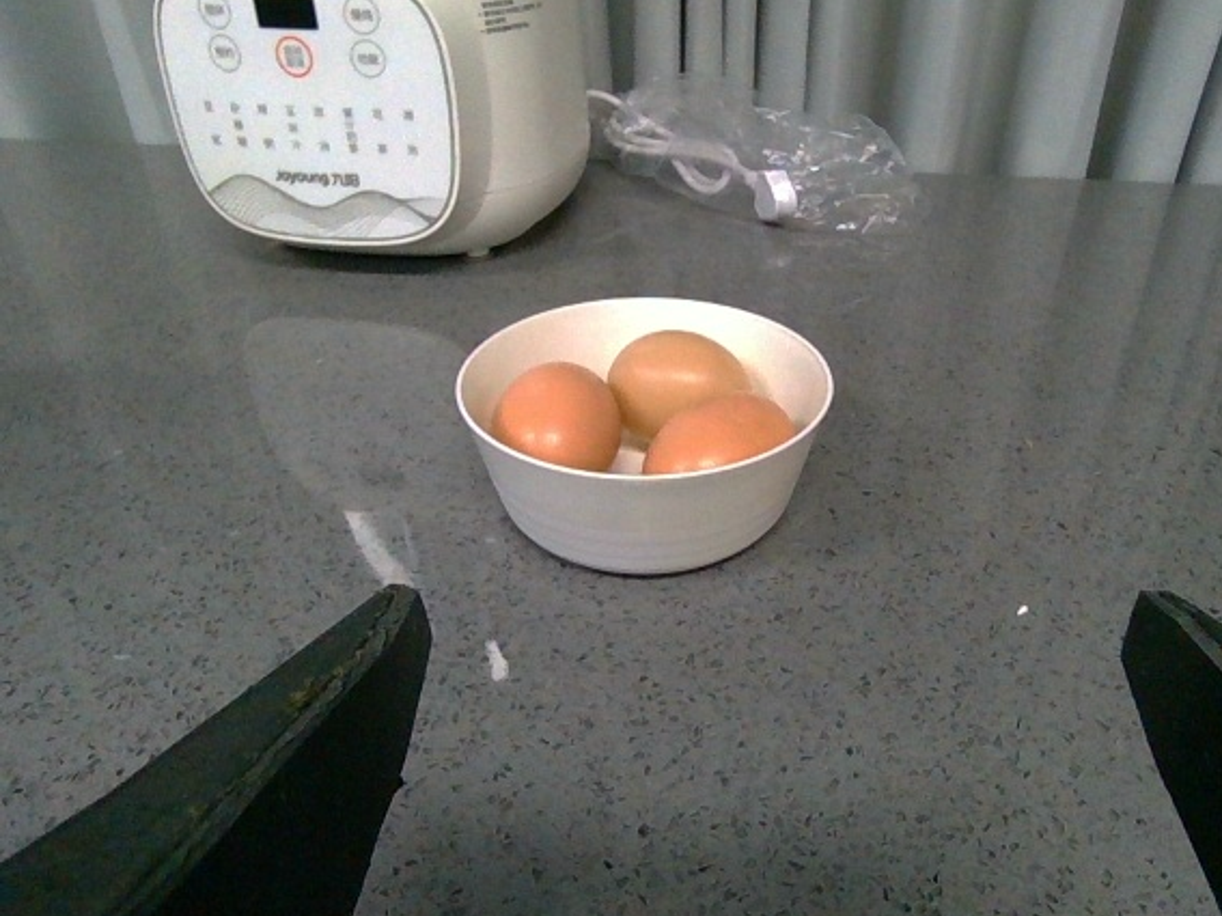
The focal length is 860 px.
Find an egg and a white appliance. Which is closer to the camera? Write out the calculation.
Egg: at (557, 414), depth ≈ 26.8 cm
White appliance: at (371, 59), depth ≈ 40.0 cm
Comparison: 26.8 < 40.0
Closer to the camera: egg
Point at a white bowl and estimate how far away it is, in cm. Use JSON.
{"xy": [626, 522], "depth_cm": 23.9}
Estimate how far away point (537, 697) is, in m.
0.223
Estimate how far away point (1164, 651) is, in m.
0.093
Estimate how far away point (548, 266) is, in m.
0.488
